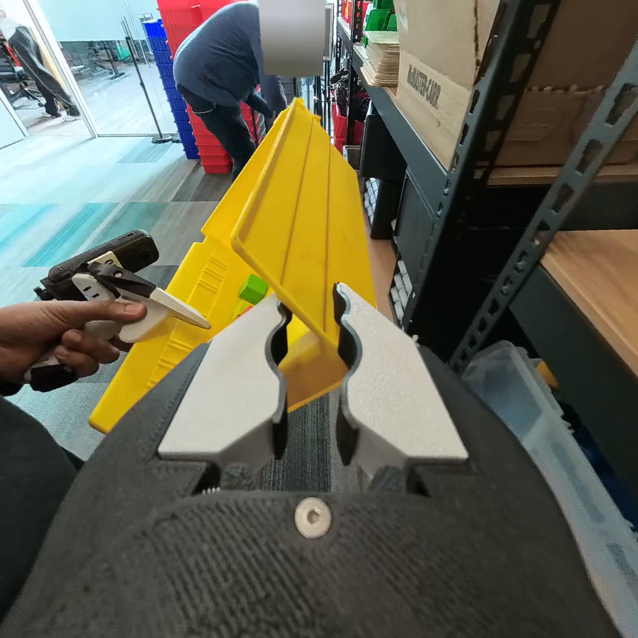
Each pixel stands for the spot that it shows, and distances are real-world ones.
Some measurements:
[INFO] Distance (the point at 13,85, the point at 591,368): 7.107 meters.
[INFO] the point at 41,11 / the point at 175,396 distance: 5.192 meters.
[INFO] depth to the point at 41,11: 2.968 meters.
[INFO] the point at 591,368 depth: 0.213 meters.
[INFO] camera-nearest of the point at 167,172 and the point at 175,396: The point at 175,396.
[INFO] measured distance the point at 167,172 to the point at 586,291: 3.702 meters.
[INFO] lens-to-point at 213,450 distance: 0.065 meters.
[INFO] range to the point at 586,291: 0.217 meters.
